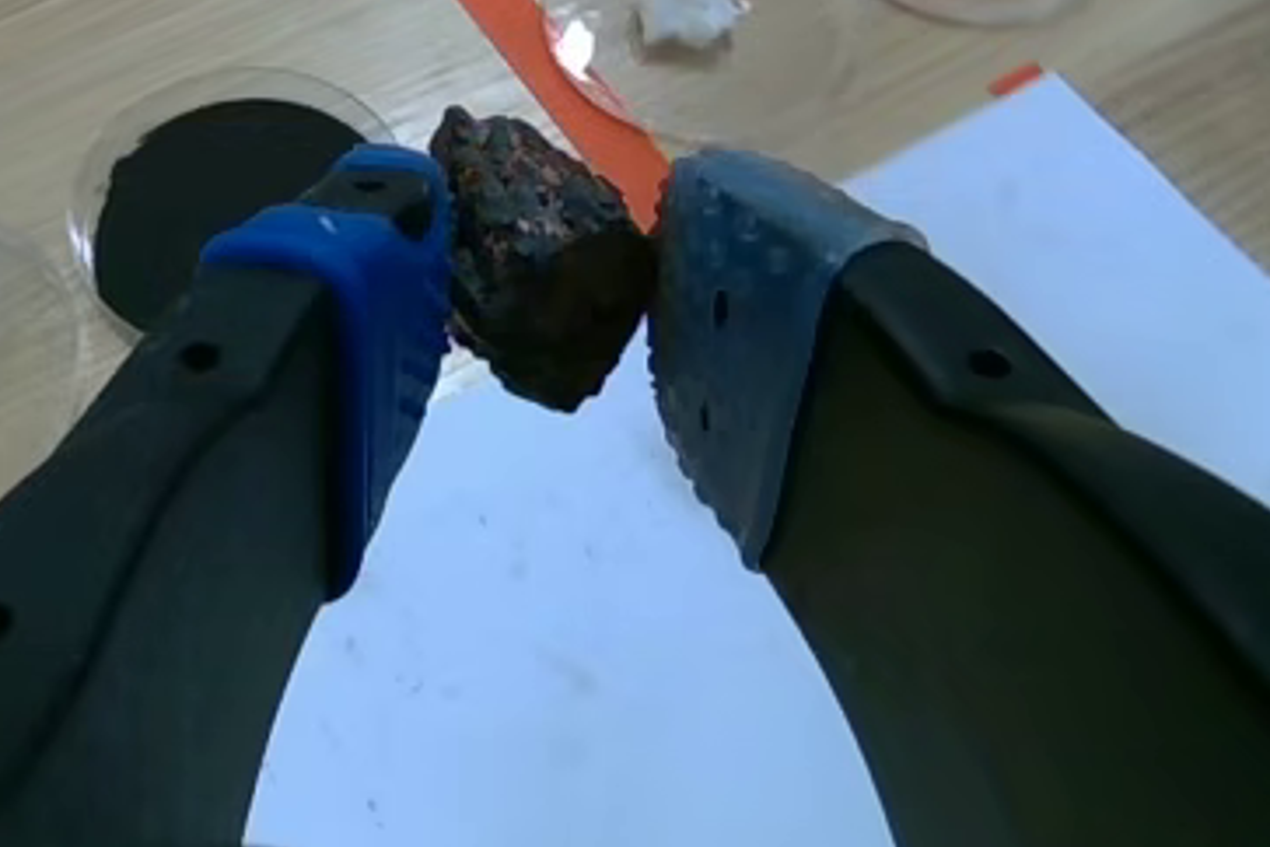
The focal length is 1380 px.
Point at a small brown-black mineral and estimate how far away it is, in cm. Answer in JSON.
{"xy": [551, 250], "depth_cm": 14.8}
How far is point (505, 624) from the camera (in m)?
0.31
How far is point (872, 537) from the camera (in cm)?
11.0
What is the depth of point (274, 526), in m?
0.11
